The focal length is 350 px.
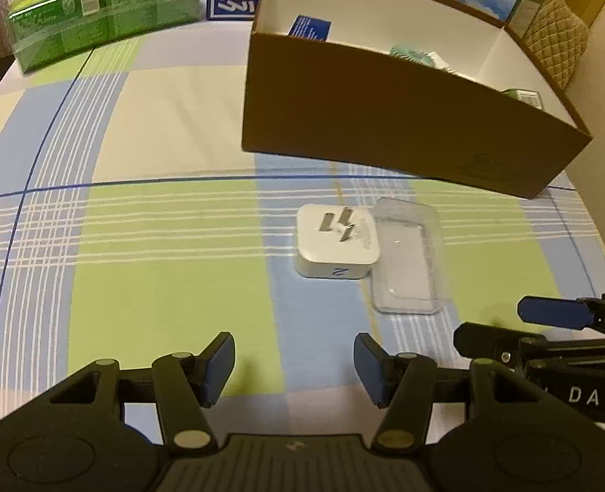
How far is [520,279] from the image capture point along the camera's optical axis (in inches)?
11.40

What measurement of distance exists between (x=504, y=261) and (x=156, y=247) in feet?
1.01

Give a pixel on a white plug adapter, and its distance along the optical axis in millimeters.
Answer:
(337,247), 239 millimeters

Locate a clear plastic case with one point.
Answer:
(408, 261)

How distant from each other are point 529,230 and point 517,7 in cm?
34.9

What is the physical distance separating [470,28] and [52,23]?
0.56 meters

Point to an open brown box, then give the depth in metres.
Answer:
(397, 112), 0.257 metres

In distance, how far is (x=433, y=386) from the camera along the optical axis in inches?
3.22

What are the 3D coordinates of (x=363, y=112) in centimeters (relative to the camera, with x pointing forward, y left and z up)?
(26.0, -4.8, 10.6)

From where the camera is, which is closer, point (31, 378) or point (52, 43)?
point (31, 378)

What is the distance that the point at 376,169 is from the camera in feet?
1.05

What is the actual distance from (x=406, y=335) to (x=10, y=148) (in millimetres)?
416

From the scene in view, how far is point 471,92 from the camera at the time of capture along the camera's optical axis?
23.0cm

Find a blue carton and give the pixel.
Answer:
[310,28]

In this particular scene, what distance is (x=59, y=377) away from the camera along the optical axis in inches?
7.08

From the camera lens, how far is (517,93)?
0.25 m

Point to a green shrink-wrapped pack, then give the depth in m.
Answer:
[103,0], 0.296 m

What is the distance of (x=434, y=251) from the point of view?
0.28 meters

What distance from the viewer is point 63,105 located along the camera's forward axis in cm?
29.4

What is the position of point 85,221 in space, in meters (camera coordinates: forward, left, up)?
(0.240, 0.174, 0.021)

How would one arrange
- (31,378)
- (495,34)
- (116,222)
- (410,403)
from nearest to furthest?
(410,403) < (31,378) < (116,222) < (495,34)

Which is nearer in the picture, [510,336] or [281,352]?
[510,336]
